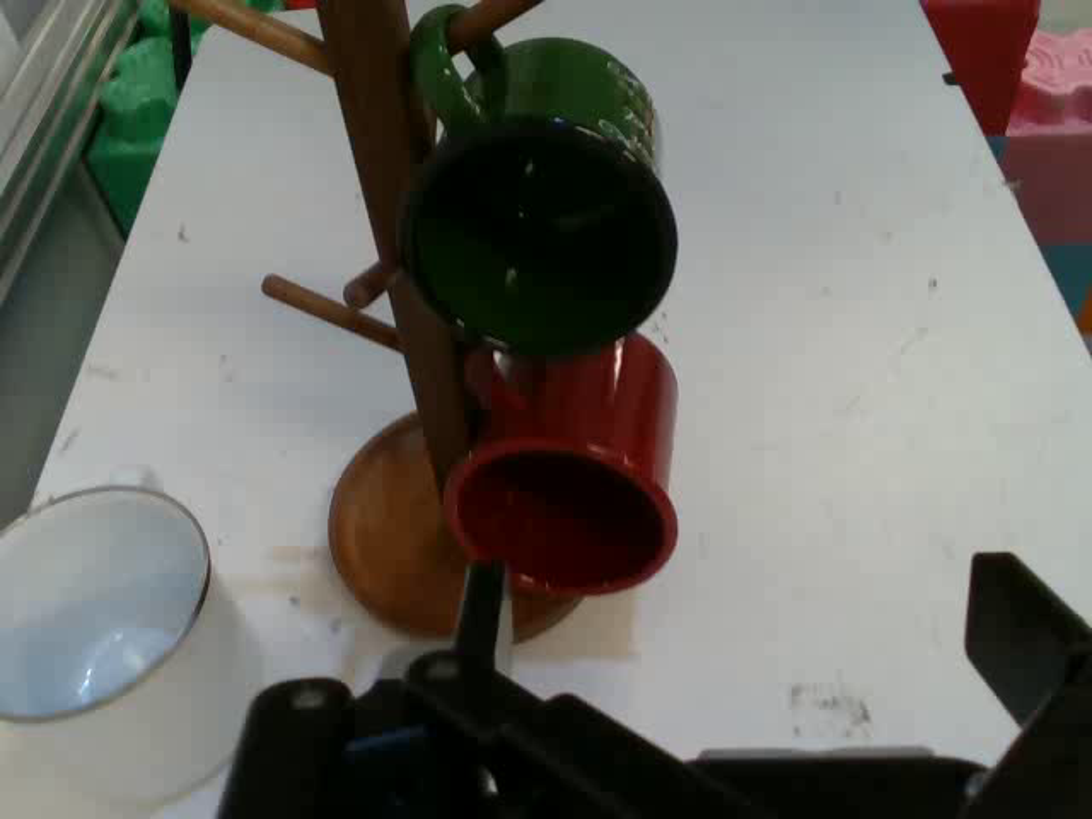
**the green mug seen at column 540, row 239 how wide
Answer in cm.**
7.4 centimetres

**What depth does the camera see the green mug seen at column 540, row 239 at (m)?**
0.402 metres

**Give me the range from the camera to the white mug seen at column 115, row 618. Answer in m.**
0.487 metres

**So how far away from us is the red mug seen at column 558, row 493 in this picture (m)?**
0.498 metres

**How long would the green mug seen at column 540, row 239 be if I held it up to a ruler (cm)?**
10.5 centimetres

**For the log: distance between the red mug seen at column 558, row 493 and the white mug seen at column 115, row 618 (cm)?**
21.5 centimetres

